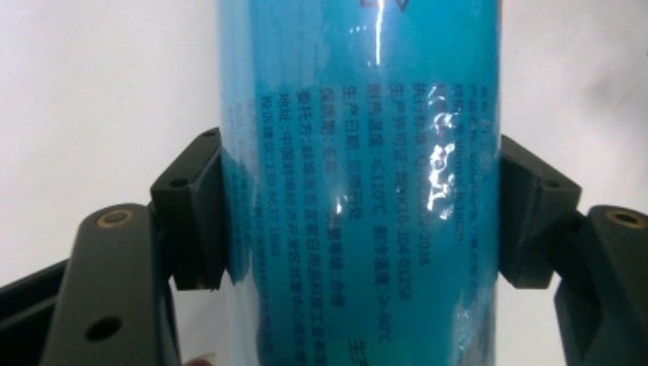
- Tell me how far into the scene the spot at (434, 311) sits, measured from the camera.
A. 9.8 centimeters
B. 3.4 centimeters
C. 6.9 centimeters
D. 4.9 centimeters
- C.
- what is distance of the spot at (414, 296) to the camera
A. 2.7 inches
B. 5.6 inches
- A.
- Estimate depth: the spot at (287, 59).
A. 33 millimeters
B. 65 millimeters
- B.
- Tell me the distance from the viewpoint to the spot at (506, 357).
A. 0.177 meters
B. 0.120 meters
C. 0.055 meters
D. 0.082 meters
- A.
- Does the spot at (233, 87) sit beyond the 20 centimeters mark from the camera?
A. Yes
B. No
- B.
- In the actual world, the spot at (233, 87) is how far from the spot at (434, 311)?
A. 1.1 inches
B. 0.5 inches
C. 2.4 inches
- C.
